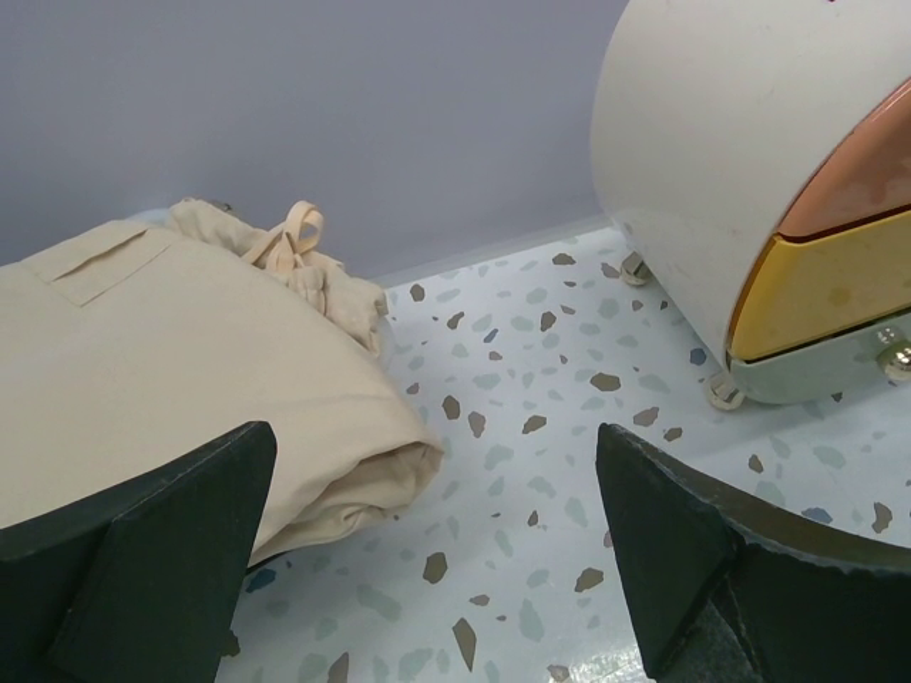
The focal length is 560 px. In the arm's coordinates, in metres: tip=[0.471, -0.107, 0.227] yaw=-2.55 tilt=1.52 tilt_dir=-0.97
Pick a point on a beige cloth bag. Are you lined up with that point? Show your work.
Beige cloth bag: pixel (172, 370)
Going straight down, the gripper lands at: (501, 624)
Gap right in the picture ≈ -0.146 m
Gap up in the picture ≈ 0.087 m
Picture right, in the arm's axes = (cos(yaw), sin(yaw)) = (cos(-2.55), sin(-2.55)) = (-0.830, -0.558)
Picture up, in the arm's axes = (-sin(yaw), cos(yaw)) = (0.558, -0.830)
Move = gap right · picture right + gap up · picture up = -0.146 · (-0.830, -0.558) + 0.087 · (0.558, -0.830) = (0.170, 0.009) m
Target = tip + move = (0.471, -0.107) + (0.170, 0.009) = (0.641, -0.098) m
Length of the move = √(0.170² + 0.009²) = 0.170 m
Lined up (within 0.02 m)? 0.170 ≥ 0.02, so no
